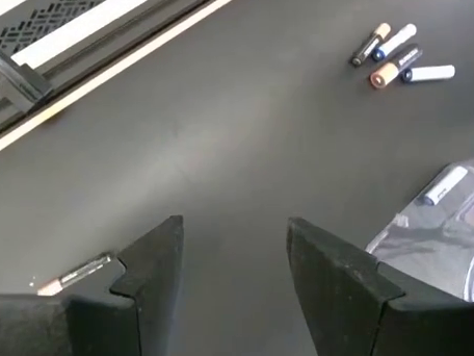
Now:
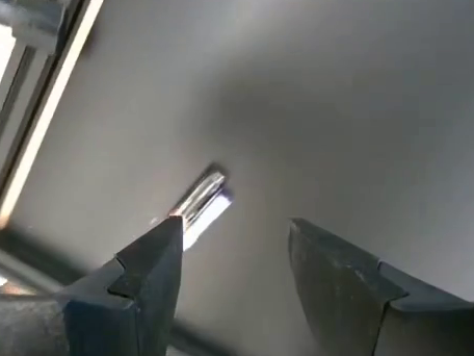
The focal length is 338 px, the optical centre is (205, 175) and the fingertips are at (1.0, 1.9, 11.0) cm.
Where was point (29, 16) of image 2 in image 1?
[21, 81]
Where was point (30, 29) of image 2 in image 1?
[17, 89]
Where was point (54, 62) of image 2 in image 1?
[17, 119]
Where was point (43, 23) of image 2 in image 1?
[29, 90]
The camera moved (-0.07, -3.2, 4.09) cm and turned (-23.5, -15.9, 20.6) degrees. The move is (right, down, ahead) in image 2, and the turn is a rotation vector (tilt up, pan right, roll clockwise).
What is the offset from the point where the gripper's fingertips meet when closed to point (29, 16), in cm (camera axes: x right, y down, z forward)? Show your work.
Same point in image 1: (21, 81)
Lens distortion: small
Without the rotation = (21, 81) rotated by (23.5, 15.9, -20.6) degrees = (62, -6)
Parallax in x = 62 - 29 = 33 px
Pixels from centre = 62 - 205 = -143 px
Depth = (focal length * move right - pixels from centre * move ahead) / parallax = (338 * (-0.07) - (-143) * 4.09) / 33 = (-23.66 - (-584.87)) / 33 = 561.21 / 33 = 17.0 cm
Right of the camera ~ -9.0 cm
Down from the camera ~ -8.1 cm
Offset = (right, down, depth) - fingertips = (-9.0, -8.1, 17.0) - (1.0, 1.9, 11.0) = (-10.0, -10.0, 6.0) cm
Between the fingers? no
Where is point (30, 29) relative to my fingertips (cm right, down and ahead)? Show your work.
Same point in image 1: (17, 89)
Lens distortion: small
Without the rotation = (17, 89) rotated by (23.5, 15.9, -20.6) degrees = (63, 5)
Parallax in x = 63 - 30 = 33 px
Pixels from centre = 63 - 205 = -142 px
Depth = (focal length * move right - pixels from centre * move ahead) / parallax = (338 * (-0.07) - (-142) * 4.09) / 33 = (-23.66 - (-580.78)) / 33 = 557.12 / 33 = 16.9 cm
Right of the camera ~ -8.9 cm
Down from the camera ~ -7.4 cm
Offset = (right, down, depth) - fingertips = (-8.9, -7.4, 16.9) - (1.0, 1.9, 11.0) = (-9.9, -9.3, 5.9) cm
Between the fingers? no
